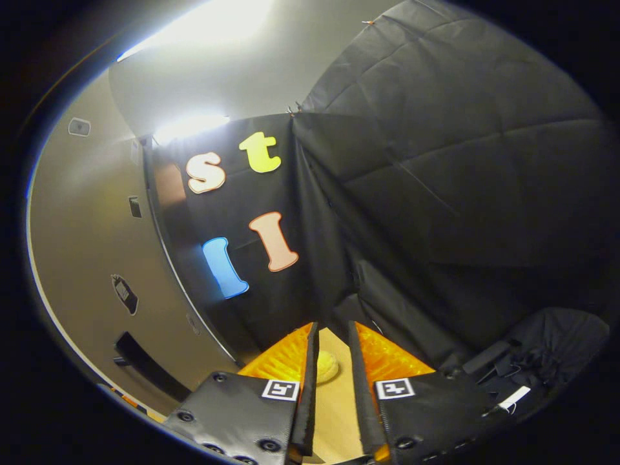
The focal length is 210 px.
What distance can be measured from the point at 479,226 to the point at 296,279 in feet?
2.885

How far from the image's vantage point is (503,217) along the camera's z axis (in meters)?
0.311

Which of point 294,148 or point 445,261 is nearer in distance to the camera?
point 445,261

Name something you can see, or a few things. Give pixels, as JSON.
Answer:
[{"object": "bright ceiling light", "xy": [221, 19]}]

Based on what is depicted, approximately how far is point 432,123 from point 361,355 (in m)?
0.556

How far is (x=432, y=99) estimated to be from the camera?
13.37 inches

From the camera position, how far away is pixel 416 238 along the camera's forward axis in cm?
61.3

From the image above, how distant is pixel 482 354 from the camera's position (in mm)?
475

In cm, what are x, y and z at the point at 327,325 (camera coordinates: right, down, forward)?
(8.9, 61.7, 109.9)

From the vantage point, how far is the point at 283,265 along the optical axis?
1.019m

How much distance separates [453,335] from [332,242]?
0.802m

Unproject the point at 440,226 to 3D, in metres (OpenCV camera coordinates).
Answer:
(0.370, -0.022, 0.502)

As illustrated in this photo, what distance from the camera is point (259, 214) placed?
99.7 cm

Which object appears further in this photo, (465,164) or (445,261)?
(445,261)

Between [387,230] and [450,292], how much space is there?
0.354 meters

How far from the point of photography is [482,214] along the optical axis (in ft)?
1.193

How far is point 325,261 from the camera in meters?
1.088

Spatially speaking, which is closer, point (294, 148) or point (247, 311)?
point (247, 311)
